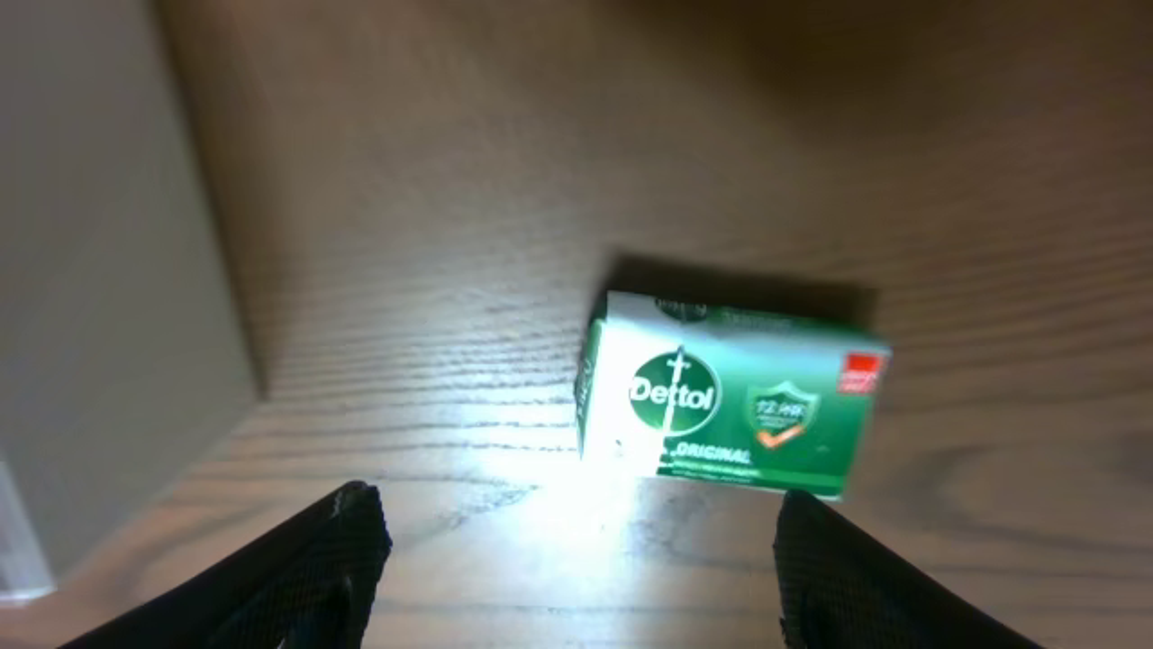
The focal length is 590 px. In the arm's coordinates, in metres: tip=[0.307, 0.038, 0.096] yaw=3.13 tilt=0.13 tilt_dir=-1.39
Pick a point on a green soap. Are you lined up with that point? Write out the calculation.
Green soap: pixel (726, 390)
Going straight down, the gripper lands at: (581, 327)
Offset right in the image ≈ 0.045 m
Offset up in the image ≈ -0.010 m
Image right, in the arm's axes = (cos(yaw), sin(yaw)) = (cos(3.13), sin(3.13)) = (-1.000, 0.012)
Image up, in the arm's axes = (-sin(yaw), cos(yaw)) = (-0.012, -1.000)
Move = offset right · image right + offset up · image up = 0.045 · (-1.000, 0.012) + (-0.010) · (-0.012, -1.000) = (-0.045, 0.011) m
Target = tip + move = (0.307, 0.038) + (-0.045, 0.011) = (0.262, 0.049) m
Distance to move = √((-0.045)² + 0.011²) = 0.046 m
Lined up (within 0.02 m)? 0.046 ≥ 0.02, so no
